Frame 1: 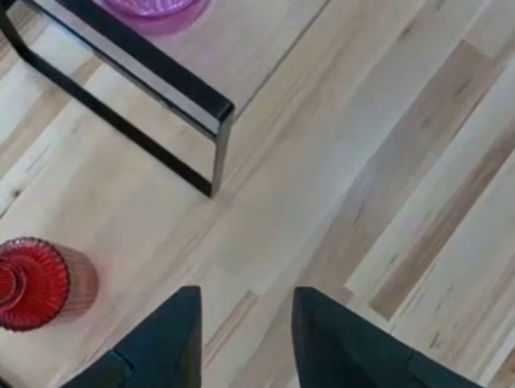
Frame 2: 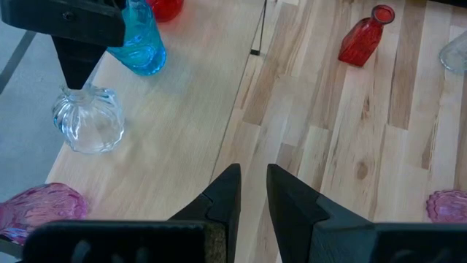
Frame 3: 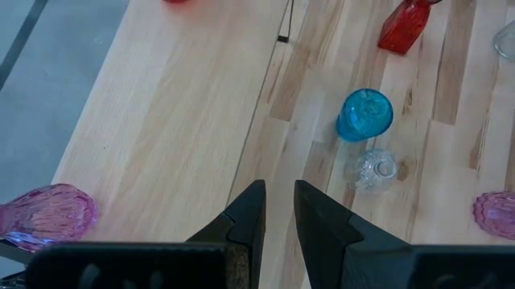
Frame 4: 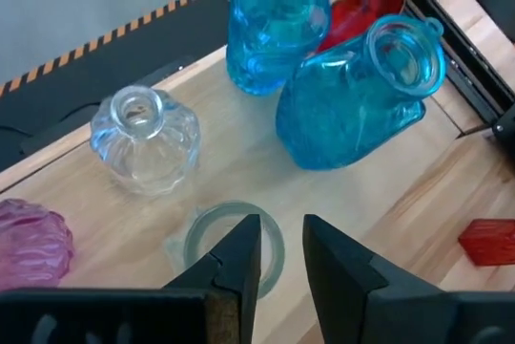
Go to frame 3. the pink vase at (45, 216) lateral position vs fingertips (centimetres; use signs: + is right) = -20
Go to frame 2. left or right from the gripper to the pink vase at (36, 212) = left
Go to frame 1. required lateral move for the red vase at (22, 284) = left
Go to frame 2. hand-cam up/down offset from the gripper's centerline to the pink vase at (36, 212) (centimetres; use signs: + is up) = -9
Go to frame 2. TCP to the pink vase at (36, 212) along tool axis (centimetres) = 9
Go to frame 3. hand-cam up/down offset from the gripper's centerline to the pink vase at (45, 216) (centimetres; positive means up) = -8
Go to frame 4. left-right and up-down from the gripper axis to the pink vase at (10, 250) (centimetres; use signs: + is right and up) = (-13, -3)
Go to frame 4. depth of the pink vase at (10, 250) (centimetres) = 15
